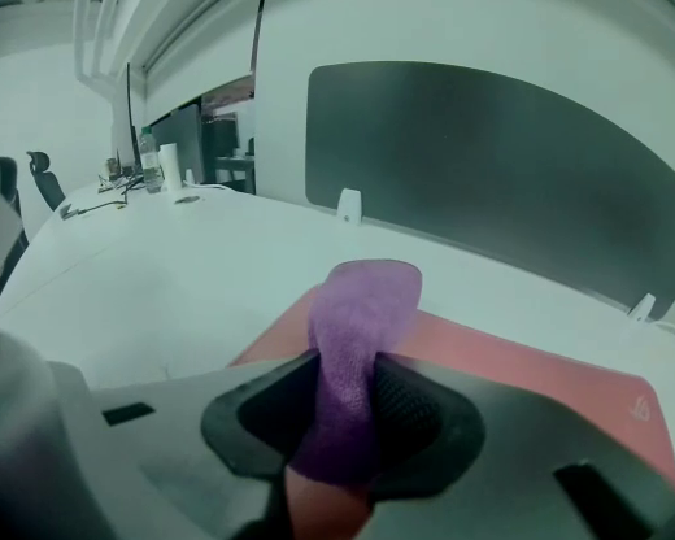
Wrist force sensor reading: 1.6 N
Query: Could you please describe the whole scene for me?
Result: The view looks over a gripper holding a purple cloth above a white desk with a reddish mat on it. A dark grey divider panel stands along the back of the desk. Farther away on the left are a bottle, a white cylinder, some cables and office chairs.
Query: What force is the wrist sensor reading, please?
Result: The wrist force sensor is reading 1.6 N.
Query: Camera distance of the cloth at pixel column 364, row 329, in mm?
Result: About 107 mm from the camera.
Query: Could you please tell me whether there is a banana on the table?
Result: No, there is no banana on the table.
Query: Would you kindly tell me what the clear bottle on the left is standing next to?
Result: A white cylinder
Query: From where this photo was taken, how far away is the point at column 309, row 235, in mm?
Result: 283 mm or so.
